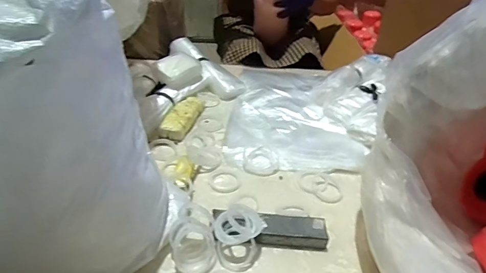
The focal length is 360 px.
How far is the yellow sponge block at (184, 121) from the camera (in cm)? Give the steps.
Edges: (195, 96), (166, 138)
Physical size ~ 12.2 cm
Apparent size = sqrt((195 - 166)**2 + (138 - 96)**2) = 51 px
Depth = focal length * physical size / apparent size = 360 * 12.2 / 51 = 86.1 cm
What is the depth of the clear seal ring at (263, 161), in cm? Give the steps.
Edges: (243, 161), (278, 161)
Physical size ~ 7.3 cm
Apparent size = 278 - 243 = 35 px
Depth = focal length * physical size / apparent size = 360 * 7.3 / 35 = 75.1 cm
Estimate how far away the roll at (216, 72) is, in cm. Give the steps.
Edges: (171, 42), (238, 95)
Physical size ~ 24.9 cm
Apparent size = sqrt((238 - 171)**2 + (95 - 42)**2) = 85 px
Depth = focal length * physical size / apparent size = 360 * 24.9 / 85 = 105.5 cm
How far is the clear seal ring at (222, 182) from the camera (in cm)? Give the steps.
Edges: (208, 182), (240, 182)
Physical size ~ 6.1 cm
Apparent size = 240 - 208 = 32 px
Depth = focal length * physical size / apparent size = 360 * 6.1 / 32 = 68.6 cm
